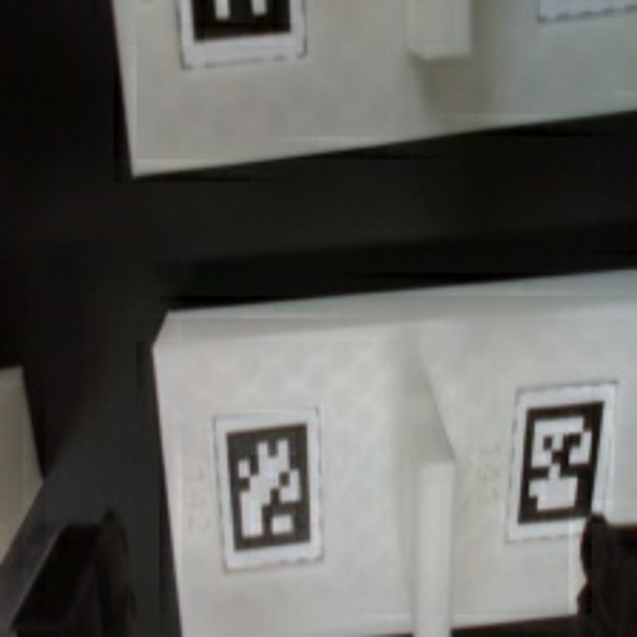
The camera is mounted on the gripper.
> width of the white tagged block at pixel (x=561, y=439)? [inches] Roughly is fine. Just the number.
1
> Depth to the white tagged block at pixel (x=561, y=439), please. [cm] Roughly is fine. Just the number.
12
